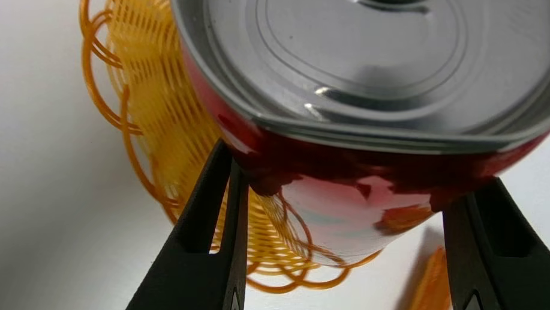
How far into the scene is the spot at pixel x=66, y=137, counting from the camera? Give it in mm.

Along the camera's viewing axis, the spot at pixel x=66, y=137 is 209 mm out.

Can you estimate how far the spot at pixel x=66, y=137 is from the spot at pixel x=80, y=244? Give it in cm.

The straight-line distance between the spot at pixel x=80, y=244 and the spot at pixel x=66, y=137 is 5.7 cm.

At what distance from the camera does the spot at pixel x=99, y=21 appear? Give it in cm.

The camera is separated from the spot at pixel x=99, y=21 by 20.4 cm.

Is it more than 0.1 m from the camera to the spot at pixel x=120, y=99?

yes

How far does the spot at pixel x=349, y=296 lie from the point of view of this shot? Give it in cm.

Along the camera's viewing axis, the spot at pixel x=349, y=296 is 26.1 cm out.

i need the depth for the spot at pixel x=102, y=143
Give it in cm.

In camera coordinates, the spot at pixel x=102, y=143 has a depth of 21.3 cm.

